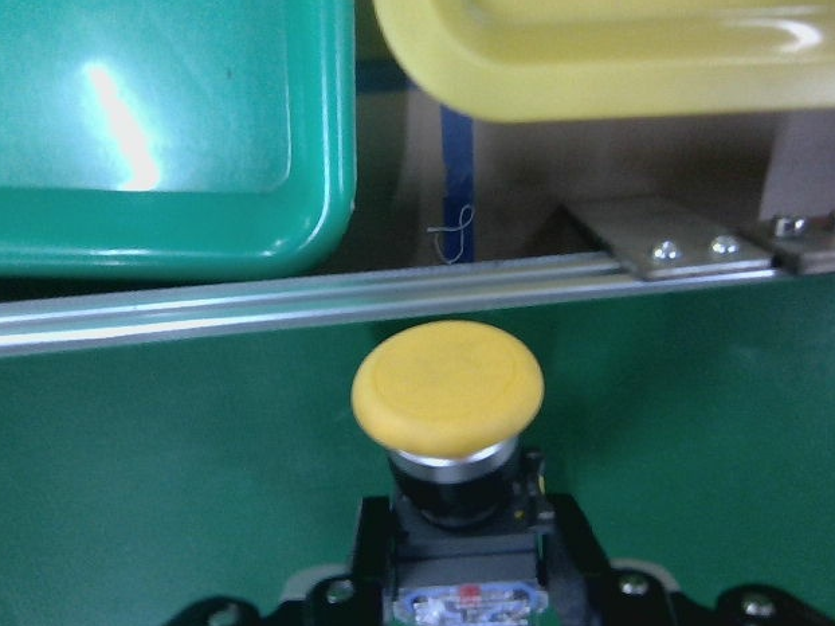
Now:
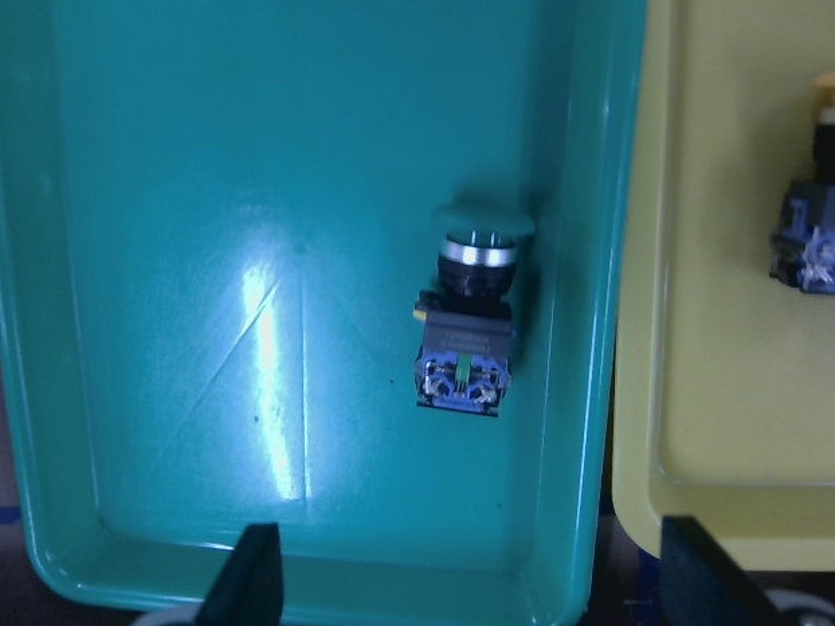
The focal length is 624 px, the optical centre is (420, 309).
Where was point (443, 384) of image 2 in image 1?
out of view
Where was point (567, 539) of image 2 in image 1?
[315, 88]
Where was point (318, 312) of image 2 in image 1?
out of view
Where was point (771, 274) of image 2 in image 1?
out of view
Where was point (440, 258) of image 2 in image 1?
out of view
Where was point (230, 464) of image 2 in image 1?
out of view
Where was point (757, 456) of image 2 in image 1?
out of view
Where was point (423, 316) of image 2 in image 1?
out of view
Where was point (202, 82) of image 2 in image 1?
out of view
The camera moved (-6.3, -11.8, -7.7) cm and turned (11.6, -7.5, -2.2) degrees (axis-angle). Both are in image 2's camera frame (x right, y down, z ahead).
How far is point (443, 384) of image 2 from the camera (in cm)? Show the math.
Match in image 1: out of view, so can't triangulate
Depth by eye: about 23.3 cm
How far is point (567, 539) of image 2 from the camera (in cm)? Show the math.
Match in image 1: (315, 88)
Lens distortion: small
Without the rotation = (315, 88) rotated by (-11.6, 7.5, 2.2) degrees = (407, 222)
Disparity in y = 222 - 539 = -317 px
Pixels from centre = 222 - 309 = -87 px
Depth = (focal length * move down - pixels from centre * move ahead) / disparity = (624 * (-11.8) - (-87) * (-7.7)) / (-317) = (-7363.2 - 669.9) / (-317) = -8033.1 / (-317) = 25.3 cm
